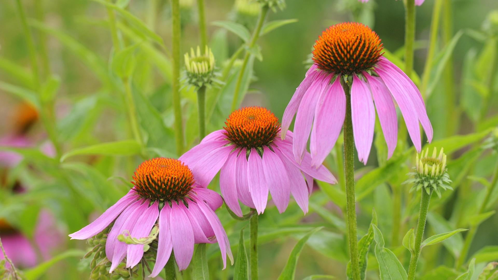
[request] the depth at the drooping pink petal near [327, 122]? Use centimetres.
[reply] ~30.7 cm.
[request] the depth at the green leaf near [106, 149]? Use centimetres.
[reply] ~44.4 cm.
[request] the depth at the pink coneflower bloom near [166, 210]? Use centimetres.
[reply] ~33.1 cm.
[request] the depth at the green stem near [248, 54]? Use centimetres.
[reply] ~42.8 cm.
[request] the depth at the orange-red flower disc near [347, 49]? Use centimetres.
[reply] ~32.0 cm.
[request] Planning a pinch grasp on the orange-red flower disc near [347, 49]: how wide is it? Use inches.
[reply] ~1.2 in.
